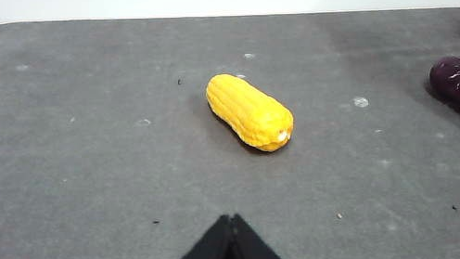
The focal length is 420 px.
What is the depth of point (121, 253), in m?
0.28
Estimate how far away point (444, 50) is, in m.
0.57
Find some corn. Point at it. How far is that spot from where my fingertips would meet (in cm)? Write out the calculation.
Where the fingertips would meet: pixel (233, 244), depth ≈ 12.3 cm
Corn: pixel (261, 120), depth ≈ 35.5 cm
Forward = object depth - fingertip depth = 35.5 - 12.3 = 23.2 cm
Right of the fingertips ≈ 2.5 cm
Down from the fingertips ≈ -4.9 cm
Straight-line distance = √(forward² + right² + down²) = √(23.2² + 2.5² + (-4.9)²) = 23.8 cm
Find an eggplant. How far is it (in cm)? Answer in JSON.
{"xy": [456, 78], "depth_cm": 42.5}
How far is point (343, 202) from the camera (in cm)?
31.7
